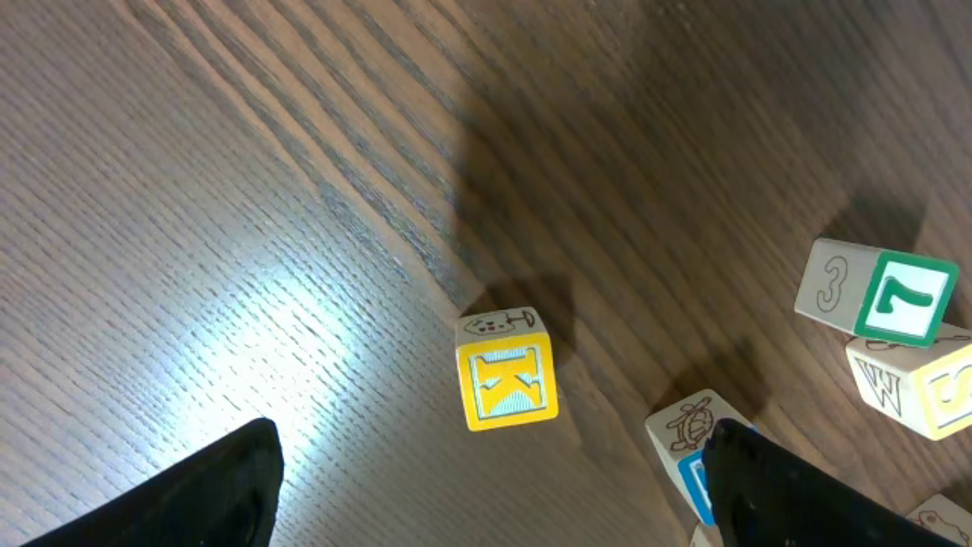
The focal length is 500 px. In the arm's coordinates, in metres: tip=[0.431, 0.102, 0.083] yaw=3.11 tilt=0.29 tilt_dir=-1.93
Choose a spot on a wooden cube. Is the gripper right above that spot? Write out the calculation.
Wooden cube: at (504, 356)
Where the gripper would land: (468, 348)
Gap right in the picture: about 0.012 m
Gap up in the picture: about -0.003 m
Picture right, in the arm's axes = (cos(yaw), sin(yaw)) = (cos(3.11), sin(3.11)) = (-1.000, 0.032)
Picture up, in the arm's axes = (-sin(yaw), cos(yaw)) = (-0.032, -1.000)
Move = gap right * picture right + gap up * picture up = 0.012 * (-1.000, 0.032) + (-0.003) * (-0.032, -1.000) = (-0.012, 0.003) m
Goal = tip + move = (0.431, 0.102) + (-0.012, 0.003) = (0.419, 0.105) m
Distance to move = sqrt((-0.012)^2 + 0.003^2) = 0.012 m
Lined up (within 0.02 m)? 0.012 < 0.02, so yes
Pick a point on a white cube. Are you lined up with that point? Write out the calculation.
White cube: at (679, 426)
Where the gripper would land: (468, 348)
Gap right in the picture: about 0.080 m
Gap up in the picture: about -0.037 m
Picture right, in the arm's axes = (cos(yaw), sin(yaw)) = (cos(3.11), sin(3.11)) = (-1.000, 0.032)
Picture up, in the arm's axes = (-sin(yaw), cos(yaw)) = (-0.032, -1.000)
Move = gap right * picture right + gap up * picture up = 0.080 * (-1.000, 0.032) + (-0.037) * (-0.032, -1.000) = (-0.079, 0.040) m
Goal = tip + move = (0.431, 0.102) + (-0.079, 0.040) = (0.352, 0.142) m
Distance to move = sqrt((-0.079)^2 + 0.040^2) = 0.089 m
Lined up (within 0.02 m)? 0.089 >= 0.02, so no
